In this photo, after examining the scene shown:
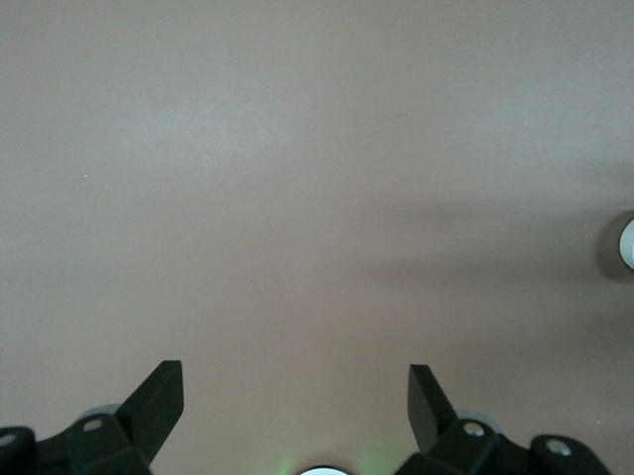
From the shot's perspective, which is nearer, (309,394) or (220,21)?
(220,21)

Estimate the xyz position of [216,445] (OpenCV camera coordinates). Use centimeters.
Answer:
(-19.1, 37.7, 70.4)

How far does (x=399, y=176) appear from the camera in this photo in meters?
0.600

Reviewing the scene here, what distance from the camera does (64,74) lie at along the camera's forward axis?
585 mm

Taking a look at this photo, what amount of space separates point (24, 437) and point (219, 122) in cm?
55.3

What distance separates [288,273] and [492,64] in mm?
446

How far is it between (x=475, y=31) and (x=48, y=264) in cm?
77.7

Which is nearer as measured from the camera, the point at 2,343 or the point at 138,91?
the point at 138,91

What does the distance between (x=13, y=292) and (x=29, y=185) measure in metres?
0.191

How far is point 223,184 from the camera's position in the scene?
2.005 ft

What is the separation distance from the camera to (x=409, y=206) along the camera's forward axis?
60.8cm

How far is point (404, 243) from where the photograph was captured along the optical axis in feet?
2.034

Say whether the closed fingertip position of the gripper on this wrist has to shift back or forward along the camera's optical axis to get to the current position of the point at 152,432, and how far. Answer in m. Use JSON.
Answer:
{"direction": "back", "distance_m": 0.039}

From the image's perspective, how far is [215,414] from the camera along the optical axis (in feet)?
2.268

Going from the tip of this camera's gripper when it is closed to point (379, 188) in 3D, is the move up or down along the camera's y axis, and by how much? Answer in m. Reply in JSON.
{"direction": "up", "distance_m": 0.146}

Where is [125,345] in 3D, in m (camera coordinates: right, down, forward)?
(-0.343, 0.183, 0.671)

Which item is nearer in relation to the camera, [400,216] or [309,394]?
[400,216]

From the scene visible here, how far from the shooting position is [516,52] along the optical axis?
56.0 cm

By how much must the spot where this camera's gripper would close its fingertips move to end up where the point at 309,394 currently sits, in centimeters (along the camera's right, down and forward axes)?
(-0.8, 20.8, 51.4)

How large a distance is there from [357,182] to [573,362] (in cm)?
48.1

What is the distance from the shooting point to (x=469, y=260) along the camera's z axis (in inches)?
24.49

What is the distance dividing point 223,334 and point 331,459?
0.308 metres

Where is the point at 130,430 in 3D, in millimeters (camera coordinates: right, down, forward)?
(-57, 57, 114)

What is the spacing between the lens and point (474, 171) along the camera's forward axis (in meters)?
0.595

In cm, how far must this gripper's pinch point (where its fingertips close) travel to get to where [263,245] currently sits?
47.4
